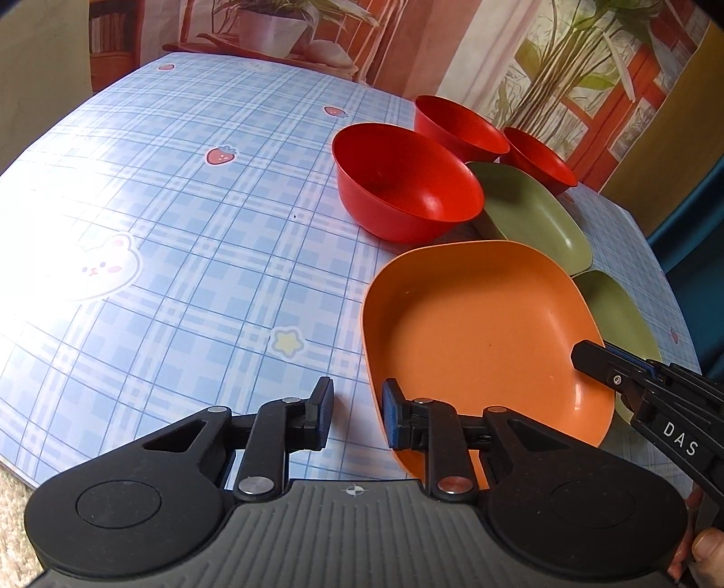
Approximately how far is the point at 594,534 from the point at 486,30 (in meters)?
0.579

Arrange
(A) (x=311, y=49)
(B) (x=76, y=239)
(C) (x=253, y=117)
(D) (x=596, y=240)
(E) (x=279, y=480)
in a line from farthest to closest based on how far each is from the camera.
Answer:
(A) (x=311, y=49) → (D) (x=596, y=240) → (C) (x=253, y=117) → (B) (x=76, y=239) → (E) (x=279, y=480)

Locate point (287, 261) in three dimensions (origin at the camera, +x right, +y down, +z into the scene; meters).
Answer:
(-0.040, -0.024, 0.196)

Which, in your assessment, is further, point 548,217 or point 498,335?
point 548,217

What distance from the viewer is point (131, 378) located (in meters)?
0.134

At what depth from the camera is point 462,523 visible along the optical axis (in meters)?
0.048

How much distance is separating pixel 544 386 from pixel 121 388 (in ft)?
0.730

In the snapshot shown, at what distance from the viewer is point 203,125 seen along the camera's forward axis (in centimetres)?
25.1

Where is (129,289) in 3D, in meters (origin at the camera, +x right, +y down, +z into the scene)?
(-0.124, -0.007, 0.157)

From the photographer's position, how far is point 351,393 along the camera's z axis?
0.164 meters

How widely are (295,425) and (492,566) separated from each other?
0.071m

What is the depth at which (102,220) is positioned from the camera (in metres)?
0.172

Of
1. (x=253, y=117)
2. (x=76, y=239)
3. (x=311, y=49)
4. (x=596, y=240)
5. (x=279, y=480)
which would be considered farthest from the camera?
(x=311, y=49)

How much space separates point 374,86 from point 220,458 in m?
0.588

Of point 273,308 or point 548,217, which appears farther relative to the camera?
point 548,217

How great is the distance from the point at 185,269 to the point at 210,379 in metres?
0.067

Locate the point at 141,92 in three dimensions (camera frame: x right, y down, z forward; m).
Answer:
(-0.235, -0.230, 0.264)

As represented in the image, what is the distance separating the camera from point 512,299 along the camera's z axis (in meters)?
0.196

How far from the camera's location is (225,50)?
45.6 centimetres

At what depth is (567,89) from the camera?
392 millimetres

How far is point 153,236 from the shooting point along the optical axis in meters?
0.178

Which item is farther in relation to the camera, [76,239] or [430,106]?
[430,106]

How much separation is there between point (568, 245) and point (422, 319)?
20.9cm
